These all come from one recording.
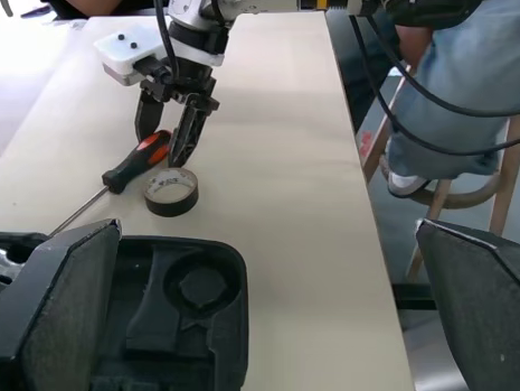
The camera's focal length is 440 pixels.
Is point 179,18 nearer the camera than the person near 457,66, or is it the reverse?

point 179,18

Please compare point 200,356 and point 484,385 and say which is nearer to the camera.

point 484,385

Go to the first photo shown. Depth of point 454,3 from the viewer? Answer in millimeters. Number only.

292

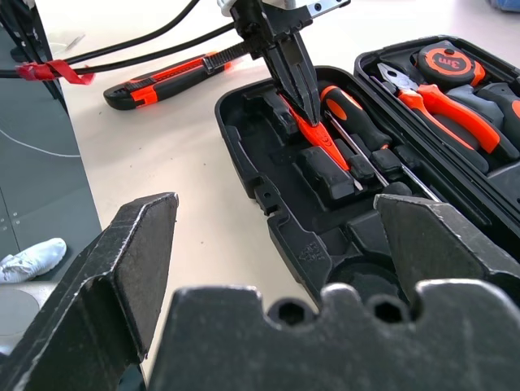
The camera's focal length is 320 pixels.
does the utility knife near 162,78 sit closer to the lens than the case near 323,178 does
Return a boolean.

False

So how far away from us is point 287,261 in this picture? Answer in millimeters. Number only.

201

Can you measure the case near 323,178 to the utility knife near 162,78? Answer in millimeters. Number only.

199

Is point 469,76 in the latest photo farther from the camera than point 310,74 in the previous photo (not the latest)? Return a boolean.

False

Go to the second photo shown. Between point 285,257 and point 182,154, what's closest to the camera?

point 285,257

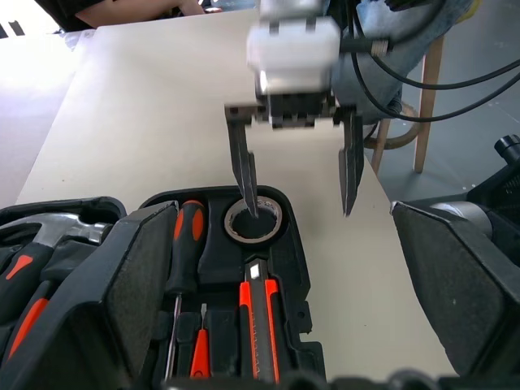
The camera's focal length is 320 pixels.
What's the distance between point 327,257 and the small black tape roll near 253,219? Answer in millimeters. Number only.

69

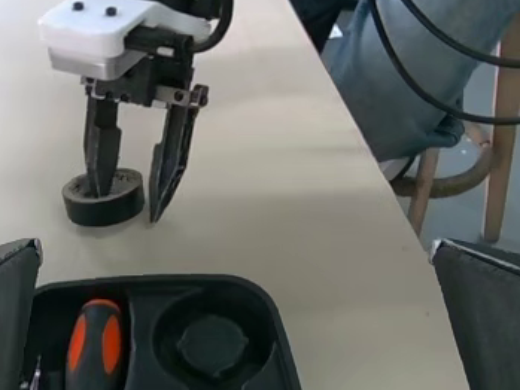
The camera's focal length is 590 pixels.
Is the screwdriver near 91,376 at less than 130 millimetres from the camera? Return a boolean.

False

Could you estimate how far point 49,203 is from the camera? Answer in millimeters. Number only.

366

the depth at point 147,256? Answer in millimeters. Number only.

333

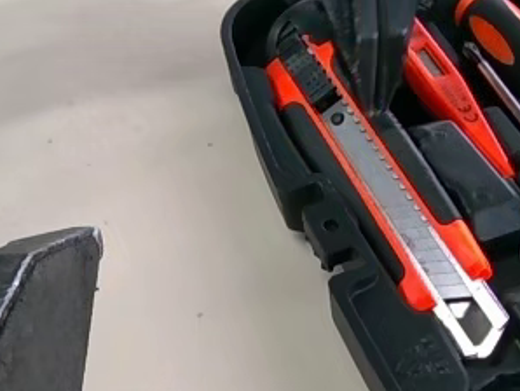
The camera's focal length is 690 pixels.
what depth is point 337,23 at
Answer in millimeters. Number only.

229

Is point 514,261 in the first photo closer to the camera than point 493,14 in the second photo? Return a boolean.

True

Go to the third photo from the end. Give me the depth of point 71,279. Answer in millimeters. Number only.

62

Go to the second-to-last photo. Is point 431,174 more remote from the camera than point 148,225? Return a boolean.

True

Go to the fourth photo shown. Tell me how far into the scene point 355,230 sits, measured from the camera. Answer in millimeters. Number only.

351

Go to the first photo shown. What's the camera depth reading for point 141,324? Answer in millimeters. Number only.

280

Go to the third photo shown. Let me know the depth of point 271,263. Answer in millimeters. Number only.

246

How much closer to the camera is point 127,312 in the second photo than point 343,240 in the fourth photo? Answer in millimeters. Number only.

281

